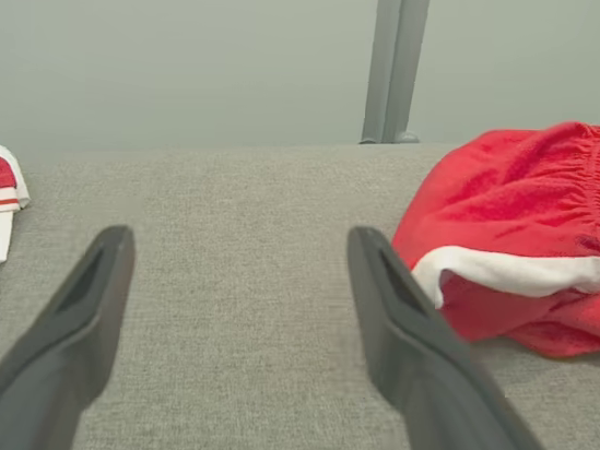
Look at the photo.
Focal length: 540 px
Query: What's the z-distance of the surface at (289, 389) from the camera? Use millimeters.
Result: 230mm
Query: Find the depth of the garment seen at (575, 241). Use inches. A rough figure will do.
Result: 9in
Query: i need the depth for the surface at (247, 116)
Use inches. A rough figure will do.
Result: 27in
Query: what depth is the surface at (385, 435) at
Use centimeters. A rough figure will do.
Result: 22cm
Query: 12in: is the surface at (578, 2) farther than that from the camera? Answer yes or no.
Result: Yes
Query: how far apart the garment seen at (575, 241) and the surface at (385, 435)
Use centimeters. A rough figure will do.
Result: 11cm
